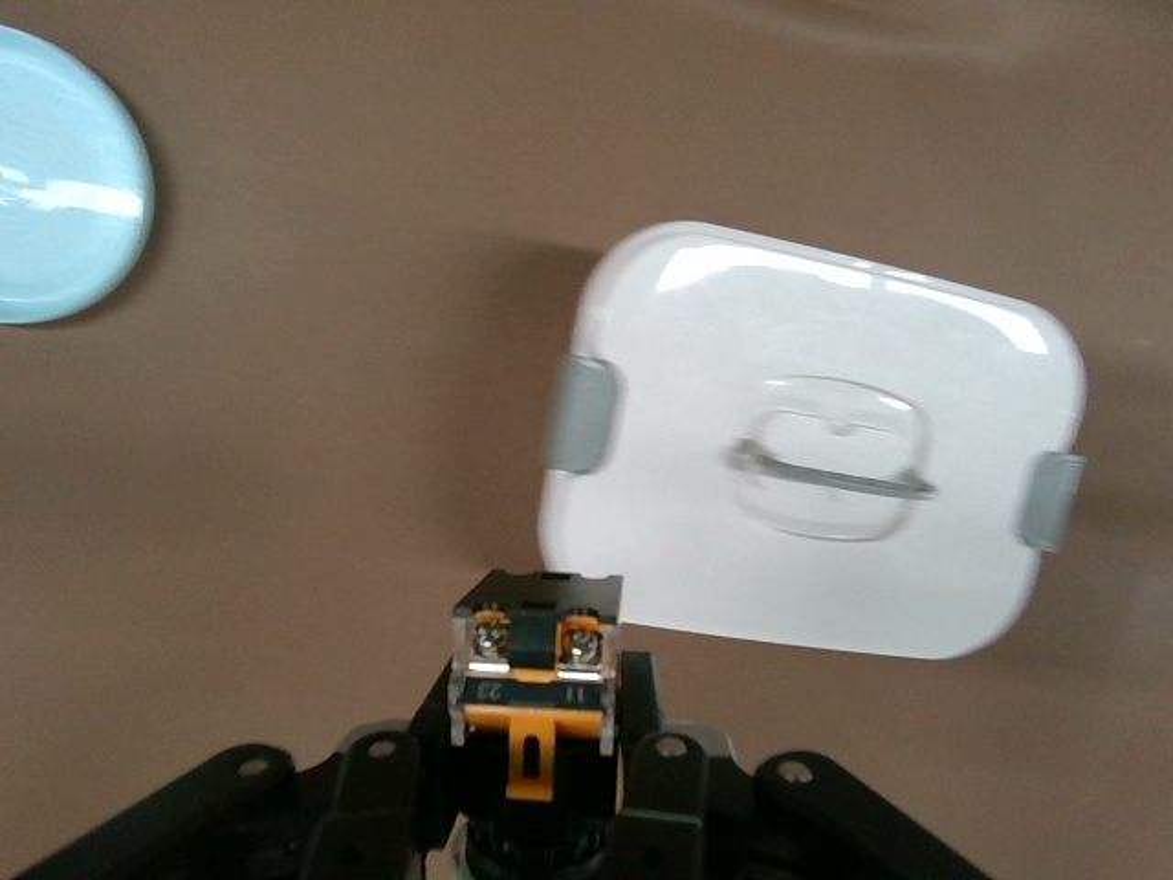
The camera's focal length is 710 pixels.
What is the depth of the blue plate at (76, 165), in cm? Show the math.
Actual size ≈ 15.9 cm
Opposite edges: (76, 59), (76, 310)
Apparent size = 310 − 59 = 251 px
Depth = focal length × actual size / apparent size = 710 × 15.9 / 251 = 45.0 cm
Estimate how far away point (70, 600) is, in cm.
51.7
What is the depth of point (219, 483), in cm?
52.1
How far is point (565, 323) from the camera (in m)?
0.54
